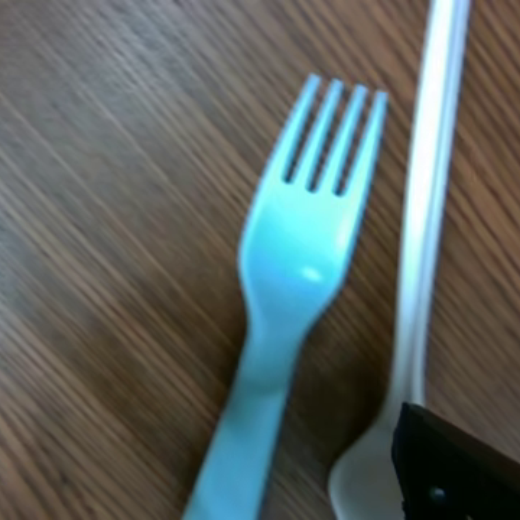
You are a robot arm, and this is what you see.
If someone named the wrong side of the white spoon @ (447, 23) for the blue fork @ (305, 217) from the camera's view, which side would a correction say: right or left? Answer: left
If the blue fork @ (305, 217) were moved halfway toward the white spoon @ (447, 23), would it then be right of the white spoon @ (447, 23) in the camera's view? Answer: no
